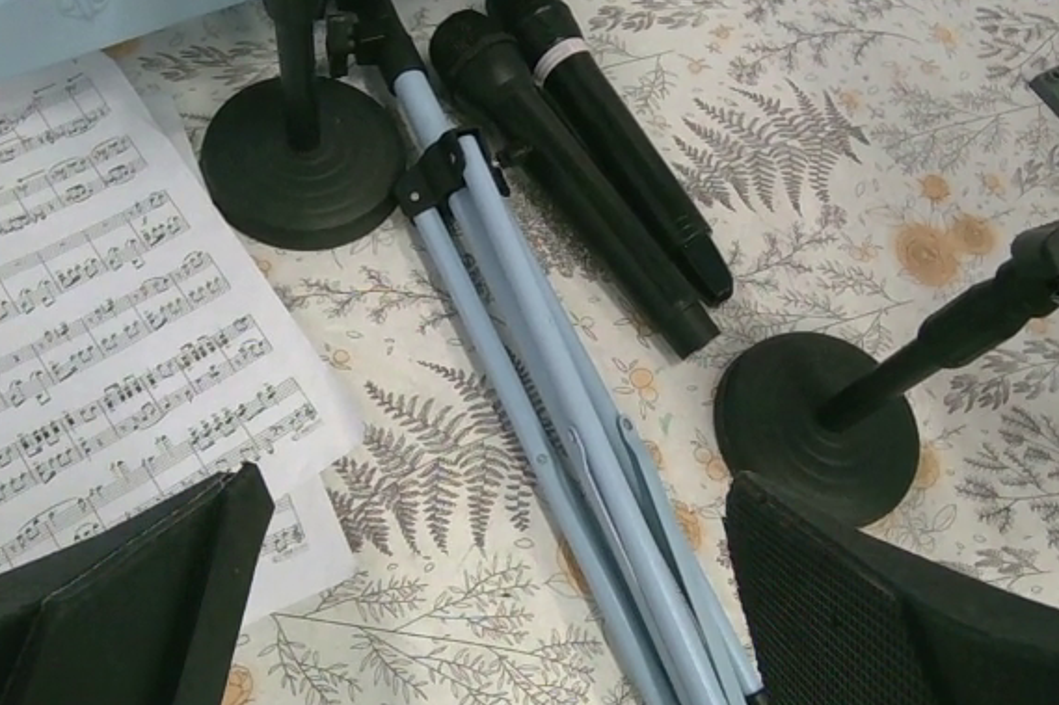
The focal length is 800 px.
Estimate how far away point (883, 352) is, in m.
0.46
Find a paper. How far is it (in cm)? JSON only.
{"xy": [28, 346], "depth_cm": 37.7}
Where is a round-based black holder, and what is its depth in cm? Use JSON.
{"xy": [840, 473], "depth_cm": 40.2}
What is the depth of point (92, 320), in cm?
38.7
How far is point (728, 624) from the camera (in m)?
0.36
